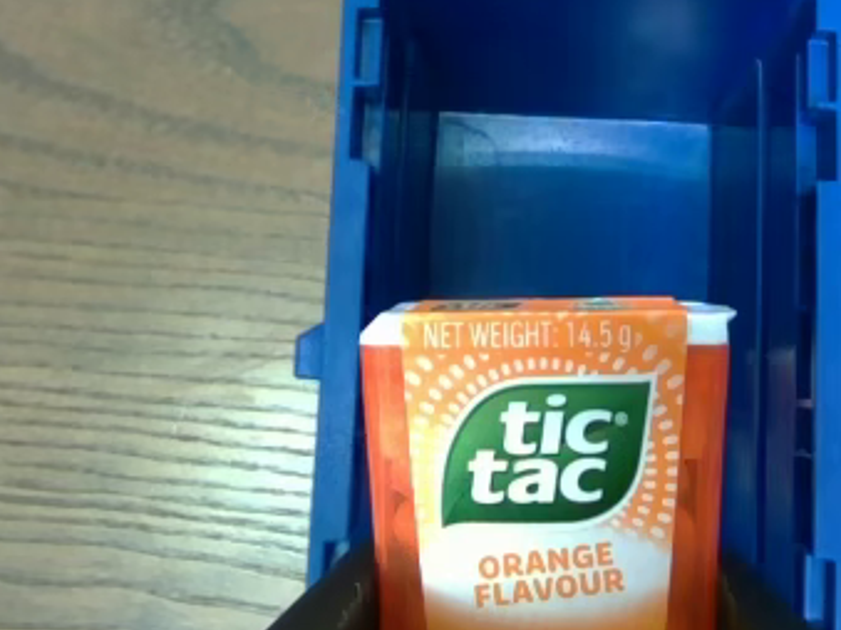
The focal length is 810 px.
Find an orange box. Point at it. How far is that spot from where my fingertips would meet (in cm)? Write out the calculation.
Where the fingertips would meet: at (533, 595), depth ≈ 9.6 cm
Orange box: at (544, 403), depth ≈ 7.9 cm
Ahead = object depth − fingertip depth = 7.9 − 9.6 = -1.7 cm
Right of the fingertips ≈ 0.1 cm
Down from the fingertips ≈ -2.5 cm
Total distance = √(ahead² + right² + down²) = √((-1.7)² + 0.1² + (-2.5)²) = 3.0 cm
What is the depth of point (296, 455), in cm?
22.4
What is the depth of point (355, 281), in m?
0.145
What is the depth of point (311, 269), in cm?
23.0
